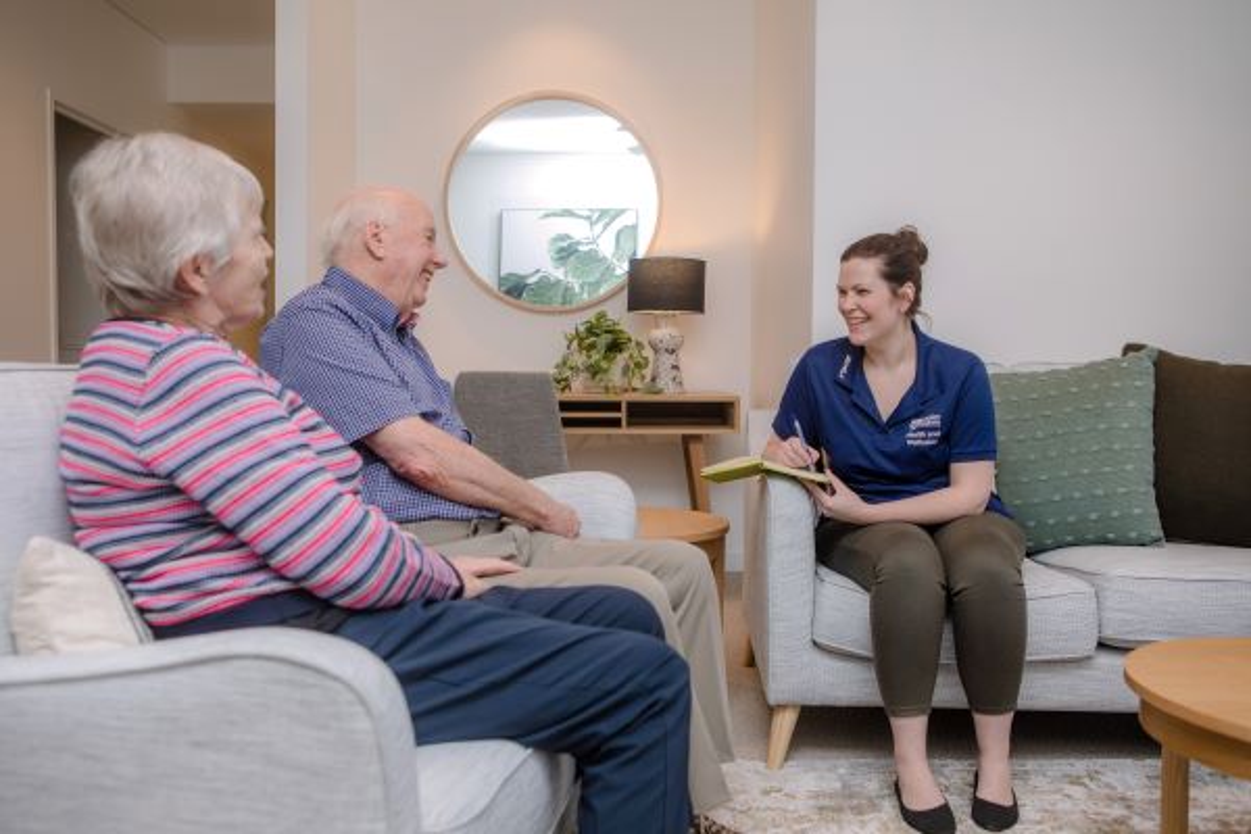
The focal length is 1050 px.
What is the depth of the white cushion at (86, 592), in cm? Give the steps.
Edge pixels: (11, 634), (151, 635)
Physical size ≈ 13.8 cm
Size in pixels = √((151 − 11)² + (635 − 634)²) = 140 px
Depth = focal length × physical size ÷ size in pixels = 1050 × 13.8 ÷ 140 = 103.5 cm
